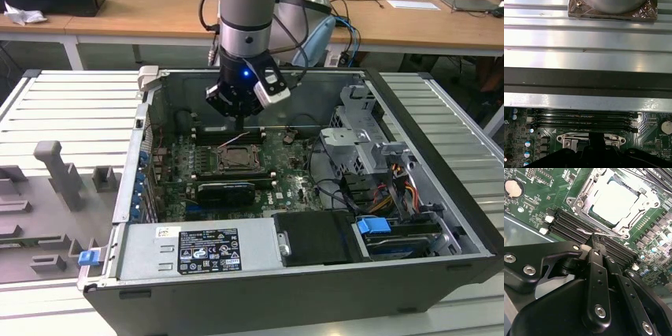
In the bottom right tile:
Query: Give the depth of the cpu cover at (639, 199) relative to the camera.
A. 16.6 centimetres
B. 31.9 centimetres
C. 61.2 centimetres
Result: A.
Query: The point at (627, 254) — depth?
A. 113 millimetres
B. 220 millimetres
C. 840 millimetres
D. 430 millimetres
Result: B.
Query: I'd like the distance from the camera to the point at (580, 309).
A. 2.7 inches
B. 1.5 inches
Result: A.
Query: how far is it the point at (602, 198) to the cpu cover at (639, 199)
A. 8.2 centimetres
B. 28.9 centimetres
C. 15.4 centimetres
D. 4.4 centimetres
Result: D.
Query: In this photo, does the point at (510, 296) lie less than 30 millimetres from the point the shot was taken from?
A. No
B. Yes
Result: A.
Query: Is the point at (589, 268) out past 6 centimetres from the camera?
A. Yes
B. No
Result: A.
